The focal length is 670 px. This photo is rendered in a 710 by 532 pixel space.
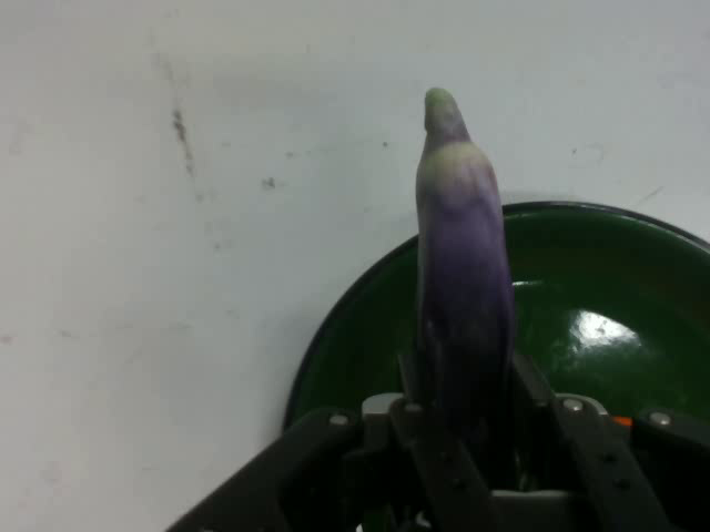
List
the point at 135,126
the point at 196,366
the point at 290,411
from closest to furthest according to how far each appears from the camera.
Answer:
the point at 290,411, the point at 196,366, the point at 135,126

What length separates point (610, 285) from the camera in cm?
29.5

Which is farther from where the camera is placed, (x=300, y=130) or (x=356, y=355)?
(x=300, y=130)

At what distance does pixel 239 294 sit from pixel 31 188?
0.127m

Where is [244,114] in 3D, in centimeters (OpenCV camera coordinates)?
(-5.8, -7.9, 35.2)

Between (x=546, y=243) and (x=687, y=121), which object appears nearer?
(x=546, y=243)

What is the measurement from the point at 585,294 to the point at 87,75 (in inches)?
11.10

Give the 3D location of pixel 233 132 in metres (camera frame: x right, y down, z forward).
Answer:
(-0.064, -0.069, 0.349)

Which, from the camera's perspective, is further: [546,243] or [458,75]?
[458,75]

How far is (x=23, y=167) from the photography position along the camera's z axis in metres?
0.355

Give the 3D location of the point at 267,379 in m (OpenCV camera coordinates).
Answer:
(-0.041, 0.053, 0.310)

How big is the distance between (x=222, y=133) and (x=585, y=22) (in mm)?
195

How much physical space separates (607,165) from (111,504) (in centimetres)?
27.7

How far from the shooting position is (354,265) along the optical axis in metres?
0.322

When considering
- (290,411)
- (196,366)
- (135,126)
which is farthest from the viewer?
(135,126)

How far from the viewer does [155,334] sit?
322 mm

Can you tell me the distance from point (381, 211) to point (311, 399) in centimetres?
10.0

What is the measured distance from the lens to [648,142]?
0.325 metres

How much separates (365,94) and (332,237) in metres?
0.080

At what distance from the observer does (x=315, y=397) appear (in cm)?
28.5

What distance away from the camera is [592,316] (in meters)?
0.297

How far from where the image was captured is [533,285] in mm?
301

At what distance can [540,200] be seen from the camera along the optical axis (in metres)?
0.322
